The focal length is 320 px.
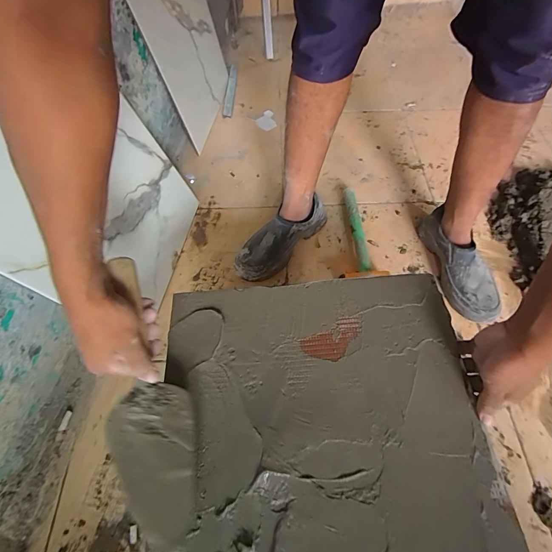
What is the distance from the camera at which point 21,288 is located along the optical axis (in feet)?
1.66

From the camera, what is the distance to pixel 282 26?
136.0 centimetres

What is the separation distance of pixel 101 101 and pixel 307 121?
40.9 cm

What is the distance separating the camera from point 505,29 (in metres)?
0.42

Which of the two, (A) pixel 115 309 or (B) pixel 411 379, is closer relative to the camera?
(A) pixel 115 309

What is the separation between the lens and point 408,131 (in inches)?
38.81

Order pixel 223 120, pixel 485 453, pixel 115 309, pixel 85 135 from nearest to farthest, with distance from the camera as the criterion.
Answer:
pixel 85 135
pixel 115 309
pixel 485 453
pixel 223 120

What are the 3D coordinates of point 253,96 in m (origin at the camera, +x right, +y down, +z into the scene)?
(-0.077, -0.629, 1.103)

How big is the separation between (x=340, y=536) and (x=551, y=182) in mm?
919

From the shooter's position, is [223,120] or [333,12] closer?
[333,12]

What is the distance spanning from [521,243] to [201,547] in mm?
856

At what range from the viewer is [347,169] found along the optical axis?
91.1cm

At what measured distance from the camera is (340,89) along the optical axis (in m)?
0.56

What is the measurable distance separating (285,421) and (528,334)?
0.944ft

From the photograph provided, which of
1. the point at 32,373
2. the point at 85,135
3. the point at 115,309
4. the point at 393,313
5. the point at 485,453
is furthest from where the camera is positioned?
the point at 32,373

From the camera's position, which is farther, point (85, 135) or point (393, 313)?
point (393, 313)

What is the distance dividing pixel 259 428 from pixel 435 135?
1.01 meters

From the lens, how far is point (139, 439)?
36.2 centimetres

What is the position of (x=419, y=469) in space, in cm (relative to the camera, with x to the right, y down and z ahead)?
(16.5, 22.3, 36.7)

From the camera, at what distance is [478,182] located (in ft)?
1.98

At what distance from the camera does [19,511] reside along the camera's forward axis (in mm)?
544

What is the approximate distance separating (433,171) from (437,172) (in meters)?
0.01

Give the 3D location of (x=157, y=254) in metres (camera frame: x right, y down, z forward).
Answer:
(-0.259, -0.047, 0.704)
